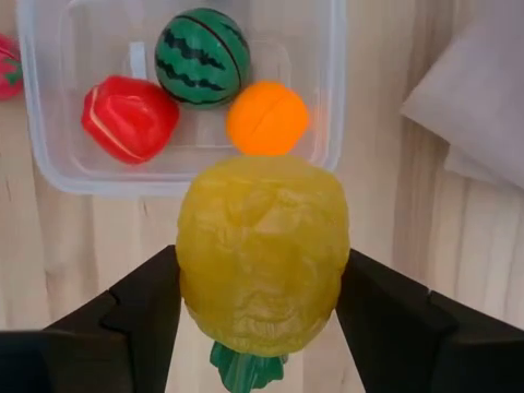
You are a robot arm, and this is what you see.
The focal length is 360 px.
Q1. Which has fewer pixel columns between it and the image's left edge: the red pepper located at (129, 118) or the orange ball?
A1. The red pepper.

Q2. After a left-right flip of the picture, where would the red pepper located at (129, 118) sit relative to the orange ball: right or left?
A2. Right.

Q3. If a torch held at the camera lights two identical objects, which ends up lit more weakly, the orange ball or the yellow pineapple toy?
A3. The orange ball.

